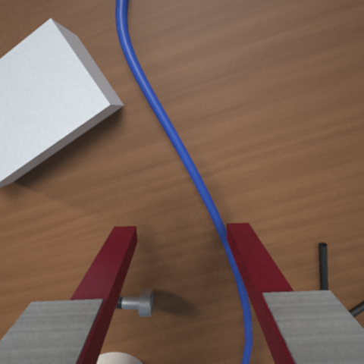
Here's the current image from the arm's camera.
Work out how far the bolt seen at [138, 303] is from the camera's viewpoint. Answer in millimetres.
181 millimetres
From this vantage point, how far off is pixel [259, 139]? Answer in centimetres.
15.5 centimetres
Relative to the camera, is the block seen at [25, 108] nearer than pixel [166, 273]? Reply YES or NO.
YES
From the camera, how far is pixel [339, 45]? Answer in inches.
5.4 inches
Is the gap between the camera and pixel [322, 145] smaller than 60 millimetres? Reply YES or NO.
NO
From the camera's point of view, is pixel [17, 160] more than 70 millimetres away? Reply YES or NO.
YES
